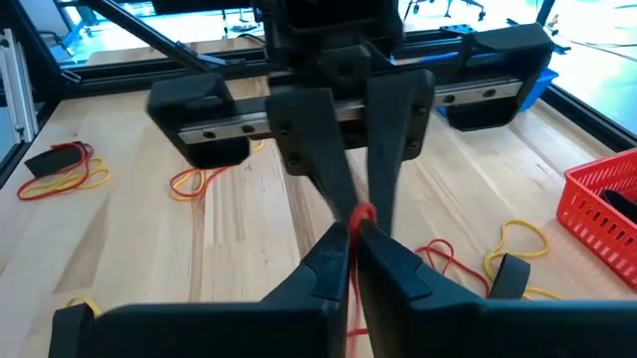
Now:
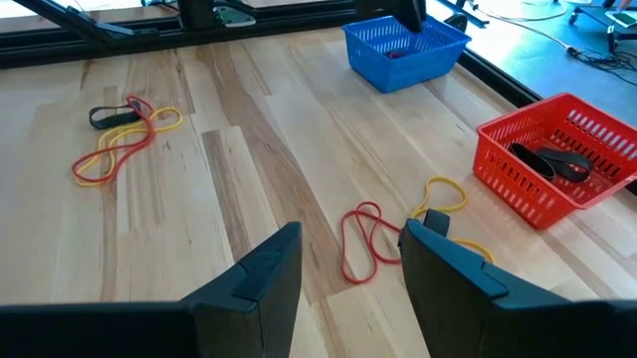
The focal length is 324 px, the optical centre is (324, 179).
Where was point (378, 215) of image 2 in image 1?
[451, 254]
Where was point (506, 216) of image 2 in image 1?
[594, 267]
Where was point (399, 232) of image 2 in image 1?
[473, 274]
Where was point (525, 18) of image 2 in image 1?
[616, 44]
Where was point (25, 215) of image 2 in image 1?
[132, 221]
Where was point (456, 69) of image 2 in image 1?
[537, 104]
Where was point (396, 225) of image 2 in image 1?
[469, 266]
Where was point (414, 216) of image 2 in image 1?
[488, 259]
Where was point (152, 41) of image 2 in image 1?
[240, 70]
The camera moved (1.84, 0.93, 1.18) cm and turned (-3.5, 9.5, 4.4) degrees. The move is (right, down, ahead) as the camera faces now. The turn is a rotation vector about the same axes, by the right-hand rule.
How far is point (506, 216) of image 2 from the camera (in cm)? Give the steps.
Same point in image 1: (594, 267)
Lens distortion: small
Without the rotation = (594, 267) rotated by (3.5, -9.5, -4.4) degrees = (515, 221)
Shift in x = 515 − 506 = 9 px, too small to triangulate
Estimated depth ≈ 31.2 cm
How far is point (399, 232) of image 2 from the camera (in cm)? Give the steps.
Same point in image 1: (473, 274)
Lens distortion: small
Without the rotation = (473, 274) rotated by (3.5, -9.5, -4.4) degrees = (416, 239)
Shift in x = 416 − 399 = 17 px
Pixels from centre = 416 − 324 = 92 px
Depth = (focal length × move right − pixels from centre × move ahead) / shift = (324 × 1.84 − 92 × 1.18) / 17 = (596.16 − 108.56) / 17 = 487.6 / 17 = 28.7 cm
